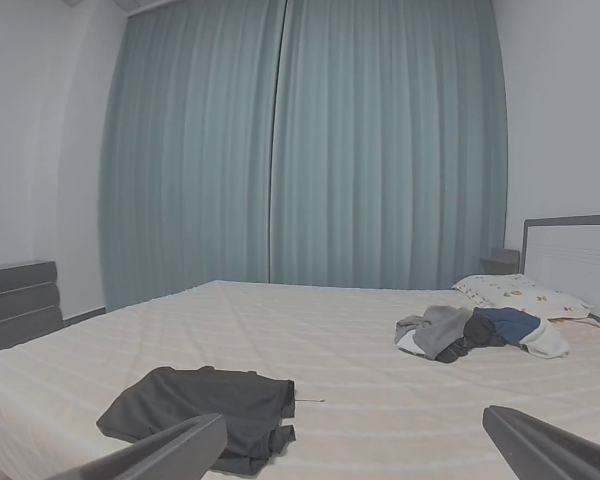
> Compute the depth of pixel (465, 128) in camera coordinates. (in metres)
Pixel (465, 128) lies at roughly 1.731 m from the camera.
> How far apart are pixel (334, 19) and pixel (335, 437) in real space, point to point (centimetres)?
A straight line from pixel (334, 19) to pixel (335, 437) would be 252.0 cm long.
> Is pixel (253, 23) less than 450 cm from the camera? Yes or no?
yes
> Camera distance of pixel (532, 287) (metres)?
The distance between the lens and pixel (532, 287) is 0.988 m.
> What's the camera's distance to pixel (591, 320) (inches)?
From where the picture was taken, pixel (591, 320) is about 28.0 in away.
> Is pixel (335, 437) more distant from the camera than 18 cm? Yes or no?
yes
